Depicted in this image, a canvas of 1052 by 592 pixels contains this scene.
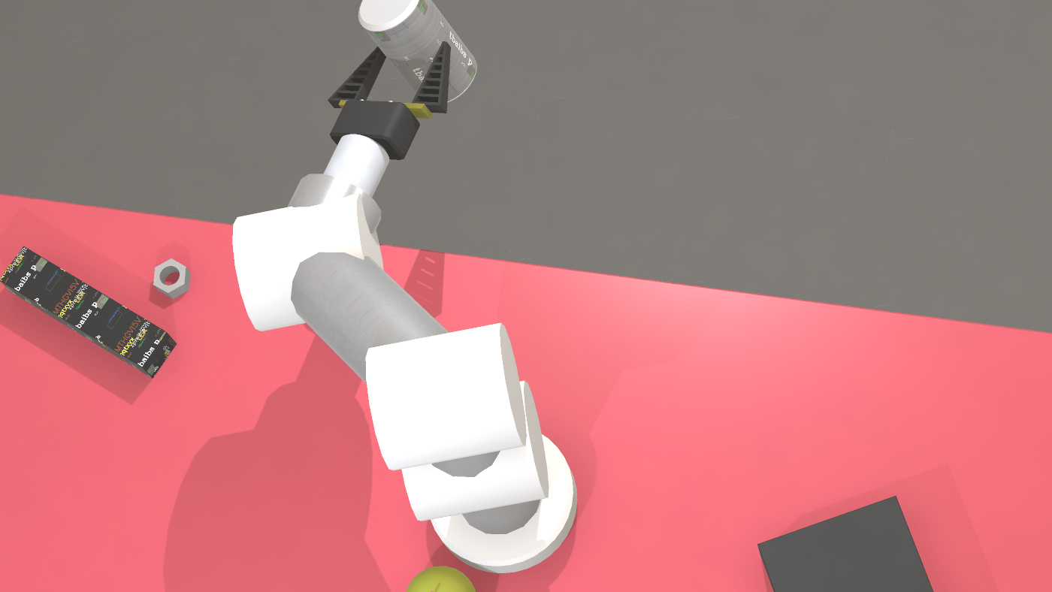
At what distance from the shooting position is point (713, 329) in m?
2.31

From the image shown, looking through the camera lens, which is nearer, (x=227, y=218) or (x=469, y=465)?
(x=469, y=465)

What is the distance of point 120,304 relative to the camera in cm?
237.9

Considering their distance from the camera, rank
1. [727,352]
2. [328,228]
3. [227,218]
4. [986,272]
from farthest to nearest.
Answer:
[227,218], [986,272], [727,352], [328,228]

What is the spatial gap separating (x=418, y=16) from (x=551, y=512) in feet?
1.56

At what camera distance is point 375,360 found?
6.575 feet

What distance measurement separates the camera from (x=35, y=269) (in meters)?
2.41

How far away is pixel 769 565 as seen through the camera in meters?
2.18

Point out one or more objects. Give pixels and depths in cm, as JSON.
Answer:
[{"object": "nut", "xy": [167, 270], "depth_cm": 241.5}]

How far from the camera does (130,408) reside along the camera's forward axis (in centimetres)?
237.9

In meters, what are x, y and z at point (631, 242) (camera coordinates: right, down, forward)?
(0.139, -0.071, 3.170)

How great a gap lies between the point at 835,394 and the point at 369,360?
0.50m

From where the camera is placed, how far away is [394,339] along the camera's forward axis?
80.13 inches

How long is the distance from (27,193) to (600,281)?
126.1 centimetres

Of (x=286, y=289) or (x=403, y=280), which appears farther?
(x=403, y=280)

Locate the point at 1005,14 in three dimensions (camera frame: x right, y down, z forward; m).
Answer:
(0.636, -0.373, 3.197)

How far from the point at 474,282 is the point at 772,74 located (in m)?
0.98

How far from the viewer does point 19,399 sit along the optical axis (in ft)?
7.88
